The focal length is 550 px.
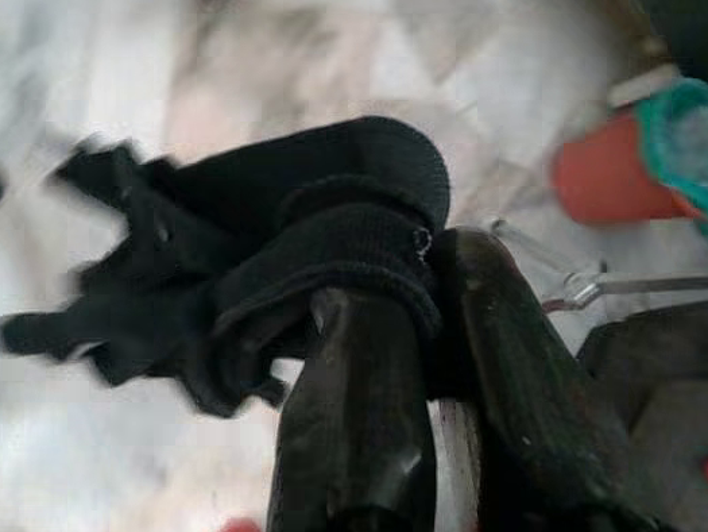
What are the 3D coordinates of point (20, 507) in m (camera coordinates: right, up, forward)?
(-0.423, -0.305, 0.681)

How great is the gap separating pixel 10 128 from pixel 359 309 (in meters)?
0.81

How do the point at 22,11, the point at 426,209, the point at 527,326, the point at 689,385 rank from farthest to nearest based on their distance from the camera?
the point at 689,385
the point at 22,11
the point at 426,209
the point at 527,326

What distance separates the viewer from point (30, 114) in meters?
0.72

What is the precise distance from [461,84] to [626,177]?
1.174ft

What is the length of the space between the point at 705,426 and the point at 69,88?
3.453 feet

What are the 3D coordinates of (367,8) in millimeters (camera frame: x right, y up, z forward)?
(25, 482, 1006)

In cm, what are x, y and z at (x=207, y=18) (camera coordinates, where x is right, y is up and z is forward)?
(-23.8, 40.1, 85.8)

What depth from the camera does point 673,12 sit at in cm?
101.2

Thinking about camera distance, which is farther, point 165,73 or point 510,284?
point 165,73

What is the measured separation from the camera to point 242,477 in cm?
81.9

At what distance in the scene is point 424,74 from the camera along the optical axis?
3.459 feet

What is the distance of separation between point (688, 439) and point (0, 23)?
1.15 m

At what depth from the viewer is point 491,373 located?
64 mm

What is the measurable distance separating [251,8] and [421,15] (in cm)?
35.7

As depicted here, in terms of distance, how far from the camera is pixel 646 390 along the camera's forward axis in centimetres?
95.7

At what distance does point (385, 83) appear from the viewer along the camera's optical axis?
100.7 cm

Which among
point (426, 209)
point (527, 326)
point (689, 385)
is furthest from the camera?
point (689, 385)

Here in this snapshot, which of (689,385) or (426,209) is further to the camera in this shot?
(689,385)

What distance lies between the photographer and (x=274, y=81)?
90.3 centimetres

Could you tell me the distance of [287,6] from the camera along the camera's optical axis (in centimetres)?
92.6

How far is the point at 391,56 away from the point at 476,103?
0.691ft

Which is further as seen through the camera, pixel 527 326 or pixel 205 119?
pixel 205 119
